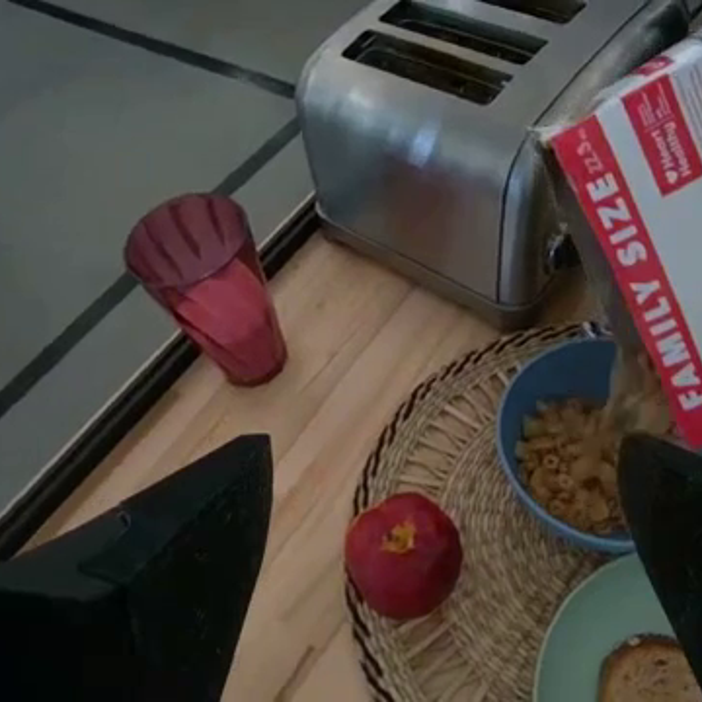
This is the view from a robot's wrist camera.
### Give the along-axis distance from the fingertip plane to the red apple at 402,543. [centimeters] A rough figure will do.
Around 22 centimeters to go.

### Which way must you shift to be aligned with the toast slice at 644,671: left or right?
From what I can see, right.

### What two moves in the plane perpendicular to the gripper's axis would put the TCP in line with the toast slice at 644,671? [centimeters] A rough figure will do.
You'd move 14 centimeters to the right and 25 centimeters down.

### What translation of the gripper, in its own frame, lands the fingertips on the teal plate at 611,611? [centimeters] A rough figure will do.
In the end effector's own frame, reaching the teal plate at 611,611 takes a move of 12 centimeters to the right, 23 centimeters down and 22 centimeters forward.

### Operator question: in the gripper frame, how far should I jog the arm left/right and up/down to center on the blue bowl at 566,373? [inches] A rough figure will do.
The sideways and vertical offset from the gripper's axis to the blue bowl at 566,373 is 4 inches to the right and 4 inches down.

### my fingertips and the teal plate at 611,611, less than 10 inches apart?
no

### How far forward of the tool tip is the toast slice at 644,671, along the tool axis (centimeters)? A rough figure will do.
The toast slice at 644,671 is 20 centimeters ahead.

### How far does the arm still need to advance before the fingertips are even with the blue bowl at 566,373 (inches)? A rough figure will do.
The blue bowl at 566,373 is 13 inches ahead.

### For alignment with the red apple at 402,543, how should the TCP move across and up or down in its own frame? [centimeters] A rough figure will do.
Aligning the claw with the red apple at 402,543 in the gripper frame takes 1 centimeter to the left and 18 centimeters down.

